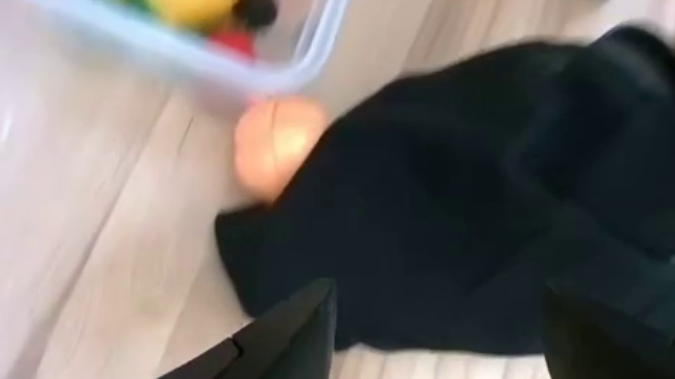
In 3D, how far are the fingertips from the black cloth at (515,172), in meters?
The straight-line distance between the gripper tips and the black cloth at (515,172) is 0.114 meters.

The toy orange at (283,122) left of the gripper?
Yes.

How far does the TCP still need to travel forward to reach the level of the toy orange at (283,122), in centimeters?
To be level with the toy orange at (283,122), the gripper must still advance 12.0 centimeters.

